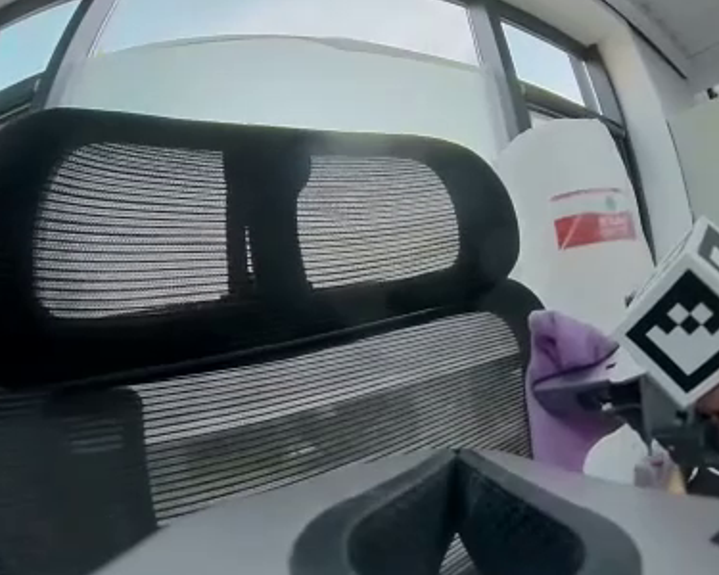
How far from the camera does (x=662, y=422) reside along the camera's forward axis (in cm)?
10.7

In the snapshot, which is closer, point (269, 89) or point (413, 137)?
point (413, 137)

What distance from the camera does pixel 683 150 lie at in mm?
802

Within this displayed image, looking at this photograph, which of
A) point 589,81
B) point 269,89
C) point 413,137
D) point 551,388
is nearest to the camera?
point 551,388

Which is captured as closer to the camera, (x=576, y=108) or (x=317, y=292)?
(x=317, y=292)

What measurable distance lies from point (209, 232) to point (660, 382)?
314mm

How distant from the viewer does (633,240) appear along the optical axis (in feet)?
1.205

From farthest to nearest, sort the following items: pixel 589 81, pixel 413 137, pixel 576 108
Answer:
pixel 589 81 → pixel 576 108 → pixel 413 137

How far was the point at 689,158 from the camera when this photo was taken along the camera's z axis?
778mm

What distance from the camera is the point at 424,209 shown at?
0.233m

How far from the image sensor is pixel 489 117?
102.4cm

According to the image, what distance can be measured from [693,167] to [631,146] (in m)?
0.411

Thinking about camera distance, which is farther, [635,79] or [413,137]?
[635,79]

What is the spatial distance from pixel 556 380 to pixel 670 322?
11.9cm

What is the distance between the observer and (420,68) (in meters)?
0.991

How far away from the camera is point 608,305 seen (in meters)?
0.378

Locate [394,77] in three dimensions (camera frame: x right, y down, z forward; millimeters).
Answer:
(86, -793, 965)

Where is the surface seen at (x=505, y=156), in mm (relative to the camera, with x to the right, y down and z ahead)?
(282, -277, 509)

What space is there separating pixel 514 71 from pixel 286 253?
1366 millimetres

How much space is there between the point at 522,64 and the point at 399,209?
5.293 ft

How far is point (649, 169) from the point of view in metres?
1.020

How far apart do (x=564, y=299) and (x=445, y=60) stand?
3.805 ft

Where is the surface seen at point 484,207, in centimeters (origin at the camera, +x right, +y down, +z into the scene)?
(10.1, -6.9, 22.0)
